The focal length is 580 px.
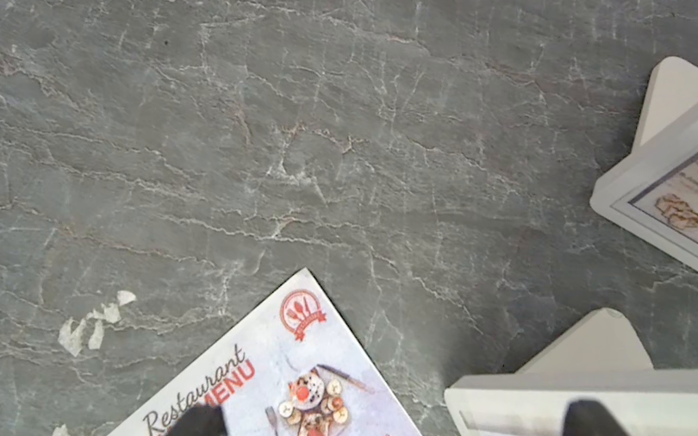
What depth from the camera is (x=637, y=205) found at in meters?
0.310

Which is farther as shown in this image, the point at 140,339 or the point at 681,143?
the point at 140,339

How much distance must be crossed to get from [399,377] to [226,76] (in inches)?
7.05

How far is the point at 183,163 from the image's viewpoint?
12.59 inches

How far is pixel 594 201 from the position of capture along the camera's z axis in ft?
1.073

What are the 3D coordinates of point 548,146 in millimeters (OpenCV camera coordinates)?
(118, -41, 335)

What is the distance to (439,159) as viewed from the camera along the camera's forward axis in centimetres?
33.0

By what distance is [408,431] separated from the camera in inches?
12.43

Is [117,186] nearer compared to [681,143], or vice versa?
[681,143]

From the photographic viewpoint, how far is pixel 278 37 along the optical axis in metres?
0.329

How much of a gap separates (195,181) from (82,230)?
0.197ft

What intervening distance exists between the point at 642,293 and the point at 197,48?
283 millimetres

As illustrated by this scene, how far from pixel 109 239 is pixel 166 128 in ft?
0.199

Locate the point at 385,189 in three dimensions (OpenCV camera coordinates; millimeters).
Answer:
(21, -17, 326)

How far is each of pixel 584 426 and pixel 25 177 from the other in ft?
1.003

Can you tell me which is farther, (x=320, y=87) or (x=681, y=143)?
(x=320, y=87)

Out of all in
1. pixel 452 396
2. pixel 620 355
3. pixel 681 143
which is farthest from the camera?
pixel 620 355

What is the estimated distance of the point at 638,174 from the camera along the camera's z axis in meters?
0.292

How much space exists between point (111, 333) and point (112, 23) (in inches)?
6.14

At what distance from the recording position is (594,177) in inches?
13.20

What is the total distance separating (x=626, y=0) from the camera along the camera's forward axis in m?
0.348

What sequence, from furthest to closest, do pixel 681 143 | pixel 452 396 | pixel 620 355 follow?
1. pixel 620 355
2. pixel 452 396
3. pixel 681 143

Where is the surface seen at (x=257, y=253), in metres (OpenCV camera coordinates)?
(-0.047, 0.015, 0.318)
